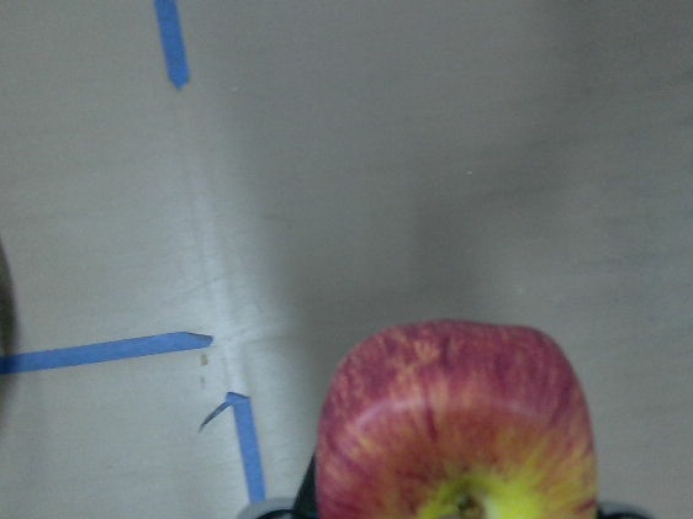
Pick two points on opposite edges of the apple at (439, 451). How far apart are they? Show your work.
True size: about 5.9 cm
Opposite edges: (316, 451), (593, 451)
Apparent size = 593 - 316 = 277 px
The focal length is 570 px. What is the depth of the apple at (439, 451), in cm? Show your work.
Distance = focal length * true size / apparent size = 570 * 5.9 / 277 = 12.1 cm
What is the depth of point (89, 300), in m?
0.283
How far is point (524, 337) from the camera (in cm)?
15.0
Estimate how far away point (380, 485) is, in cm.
11.4
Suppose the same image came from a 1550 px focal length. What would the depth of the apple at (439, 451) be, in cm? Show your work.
Distance = focal length * true size / apparent size = 1550 * 5.9 / 277 = 33.0 cm
